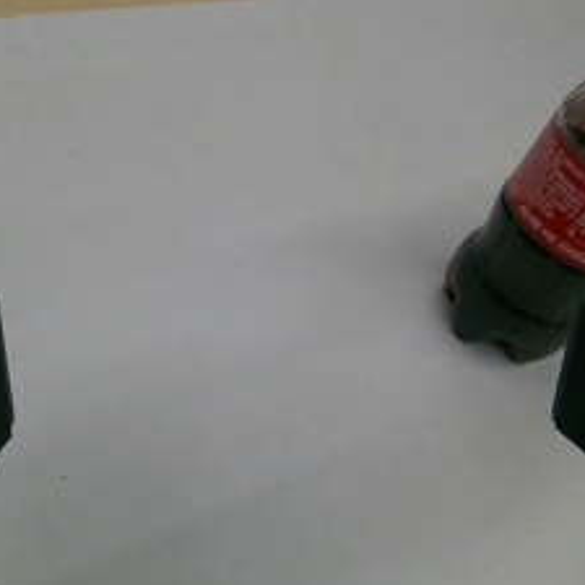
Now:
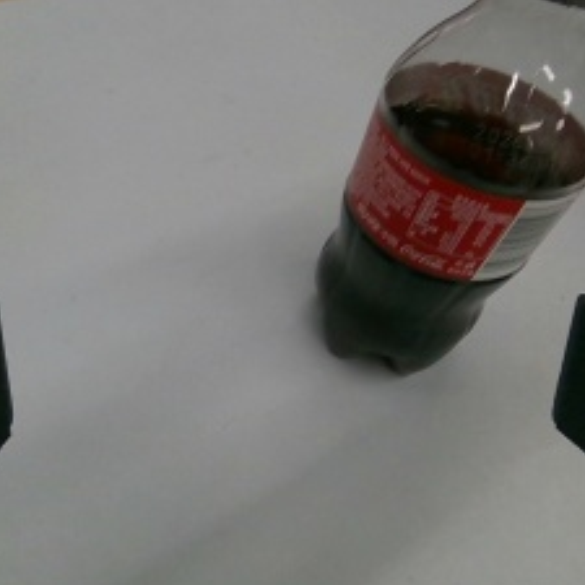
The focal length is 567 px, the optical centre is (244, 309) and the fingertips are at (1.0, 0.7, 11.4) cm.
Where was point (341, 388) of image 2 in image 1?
[457, 371]
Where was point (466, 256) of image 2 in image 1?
out of view
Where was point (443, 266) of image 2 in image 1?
out of view
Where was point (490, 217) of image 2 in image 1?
out of view
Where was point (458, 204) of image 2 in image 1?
out of view
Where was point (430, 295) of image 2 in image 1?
[572, 288]
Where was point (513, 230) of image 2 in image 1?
out of view
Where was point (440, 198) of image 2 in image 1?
out of view
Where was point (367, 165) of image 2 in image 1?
[537, 173]
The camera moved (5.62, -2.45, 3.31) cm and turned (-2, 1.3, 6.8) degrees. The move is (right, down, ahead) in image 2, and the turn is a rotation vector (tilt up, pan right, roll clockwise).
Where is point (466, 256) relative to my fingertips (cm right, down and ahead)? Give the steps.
In image 1: out of view, so can't triangulate
Depth ≈ 16.0 cm
Right of the camera = (x - centre x) × depth / focal length = (466 - 244) × 16.0 / 567 = 6.3 cm
Down from the camera = (y - centre y) × depth / focal length = (256 - 309) × 16.0 / 567 = -1.5 cm
Offset = (right, down, depth) - fingertips = (6.3, -1.5, 16.0) - (1.0, 0.7, 11.4) = (5.3, -2.2, 4.6) cm
Between the fingers? no
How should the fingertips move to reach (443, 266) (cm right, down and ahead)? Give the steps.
In image 1: out of view, so can't triangulate
Depth ≈ 16.5 cm
Right of the camera = (x - centre x) × depth / focal length = (443 - 244) × 16.5 / 567 = 5.8 cm
Down from the camera = (y - centre y) × depth / focal length = (266 - 309) × 16.5 / 567 = -1.3 cm
Offset = (right, down, depth) - fingertips = (5.8, -1.3, 16.5) - (1.0, 0.7, 11.4) = (4.8, -2.0, 5.1) cm
Between the fingers? no
